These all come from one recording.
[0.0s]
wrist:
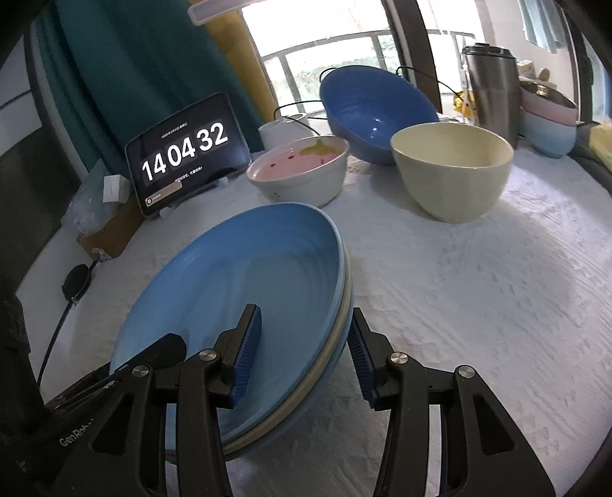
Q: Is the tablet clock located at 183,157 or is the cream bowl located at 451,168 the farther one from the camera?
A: tablet clock
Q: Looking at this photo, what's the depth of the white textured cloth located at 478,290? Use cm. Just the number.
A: 13.1
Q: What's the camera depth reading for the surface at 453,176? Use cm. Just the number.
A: 13.6
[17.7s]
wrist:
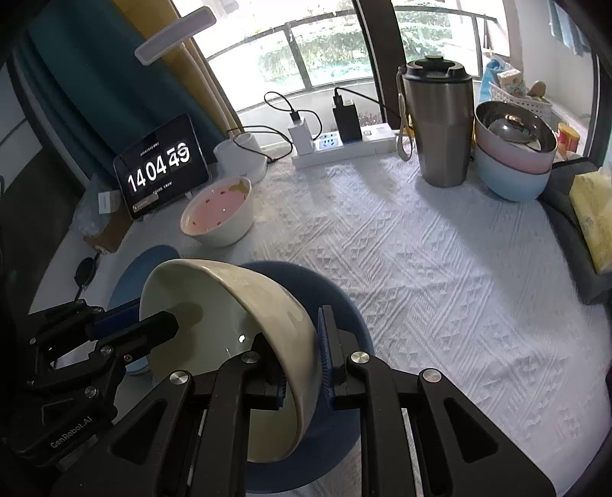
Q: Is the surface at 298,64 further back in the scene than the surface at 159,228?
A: yes
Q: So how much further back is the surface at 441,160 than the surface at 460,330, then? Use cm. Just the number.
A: 7.7
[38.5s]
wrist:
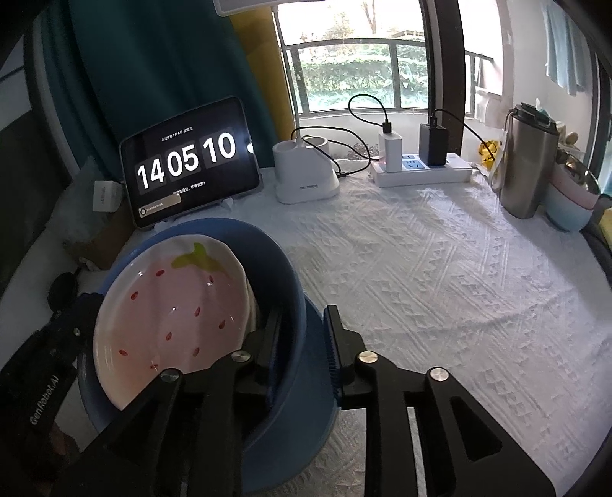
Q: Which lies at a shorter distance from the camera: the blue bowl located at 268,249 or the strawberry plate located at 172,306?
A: blue bowl
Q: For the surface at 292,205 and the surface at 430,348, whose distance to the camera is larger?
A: surface at 292,205
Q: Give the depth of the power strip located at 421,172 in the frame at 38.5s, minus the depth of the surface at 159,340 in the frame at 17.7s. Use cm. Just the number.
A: 21.8
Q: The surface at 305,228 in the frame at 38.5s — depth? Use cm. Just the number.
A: 30.7
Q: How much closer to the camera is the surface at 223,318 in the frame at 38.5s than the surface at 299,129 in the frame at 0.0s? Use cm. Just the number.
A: 22.1
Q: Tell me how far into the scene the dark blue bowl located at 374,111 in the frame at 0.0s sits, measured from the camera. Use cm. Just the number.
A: 29.8
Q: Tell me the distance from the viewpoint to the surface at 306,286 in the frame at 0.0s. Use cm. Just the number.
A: 14.2
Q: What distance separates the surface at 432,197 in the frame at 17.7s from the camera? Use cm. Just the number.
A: 27.0
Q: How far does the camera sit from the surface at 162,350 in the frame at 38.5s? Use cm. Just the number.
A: 14.1
